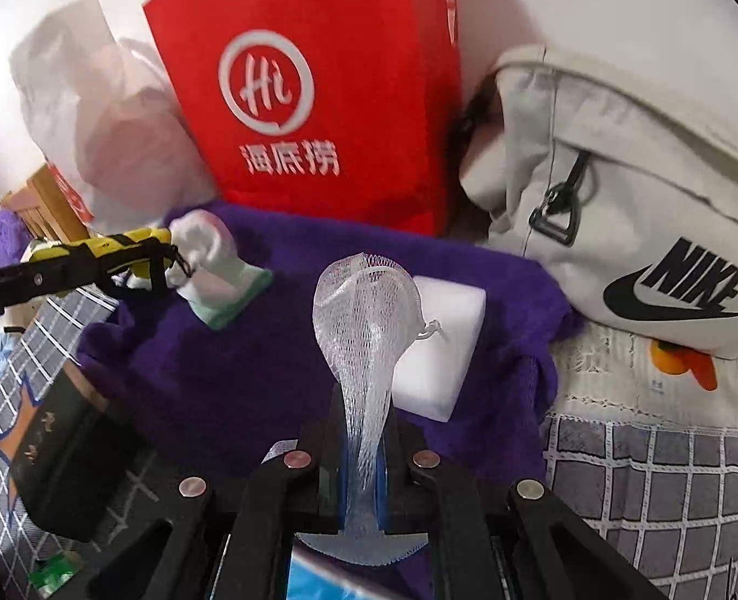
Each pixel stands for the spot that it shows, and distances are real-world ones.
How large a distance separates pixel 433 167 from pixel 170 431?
255mm

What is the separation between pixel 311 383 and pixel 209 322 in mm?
107

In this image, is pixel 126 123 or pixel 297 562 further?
pixel 126 123

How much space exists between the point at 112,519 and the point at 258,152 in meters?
0.32

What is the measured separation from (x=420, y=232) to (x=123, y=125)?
0.31 meters

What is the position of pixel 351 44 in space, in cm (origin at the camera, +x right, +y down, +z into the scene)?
(-1.0, -15.3, 15.8)

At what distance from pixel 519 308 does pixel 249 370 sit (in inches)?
7.32

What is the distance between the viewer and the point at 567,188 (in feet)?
0.58

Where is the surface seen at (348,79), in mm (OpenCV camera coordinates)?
(-12, -139, 178)

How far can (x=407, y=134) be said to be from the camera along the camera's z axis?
0.650 feet

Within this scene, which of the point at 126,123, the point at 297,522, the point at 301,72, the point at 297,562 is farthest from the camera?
the point at 126,123

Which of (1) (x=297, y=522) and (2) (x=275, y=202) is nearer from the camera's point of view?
(1) (x=297, y=522)

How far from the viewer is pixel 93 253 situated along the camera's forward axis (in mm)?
138

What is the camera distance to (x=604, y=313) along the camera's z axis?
0.20 m

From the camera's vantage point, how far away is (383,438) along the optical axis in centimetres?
9.3

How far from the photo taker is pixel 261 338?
0.792 feet

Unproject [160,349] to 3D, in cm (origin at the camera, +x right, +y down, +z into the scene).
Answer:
(-18.0, 4.2, 24.7)

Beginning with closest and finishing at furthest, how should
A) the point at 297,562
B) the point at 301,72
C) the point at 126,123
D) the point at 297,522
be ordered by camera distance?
the point at 297,522, the point at 297,562, the point at 301,72, the point at 126,123

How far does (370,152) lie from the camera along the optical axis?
21.6 cm

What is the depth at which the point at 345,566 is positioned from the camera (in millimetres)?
102

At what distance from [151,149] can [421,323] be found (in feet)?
1.08

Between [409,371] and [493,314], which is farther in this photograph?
[493,314]

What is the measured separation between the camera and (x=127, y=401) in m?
0.18
